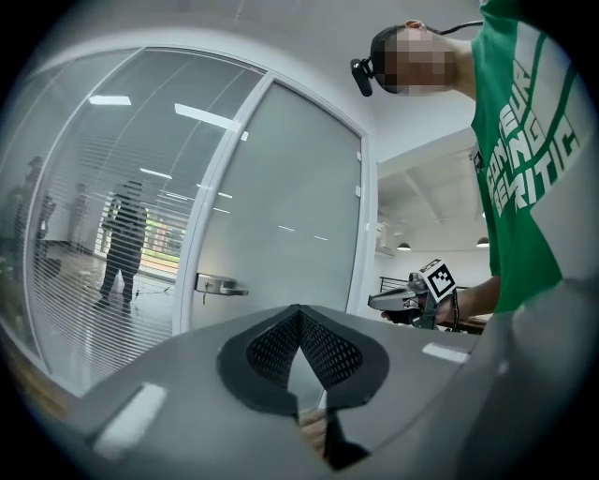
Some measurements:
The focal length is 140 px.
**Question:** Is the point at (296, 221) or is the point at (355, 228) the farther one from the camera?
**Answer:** That's the point at (355, 228).

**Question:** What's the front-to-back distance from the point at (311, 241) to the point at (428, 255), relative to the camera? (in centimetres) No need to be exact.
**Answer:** About 346 cm further away.

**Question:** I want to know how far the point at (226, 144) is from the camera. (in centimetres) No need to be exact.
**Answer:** Around 51 cm.

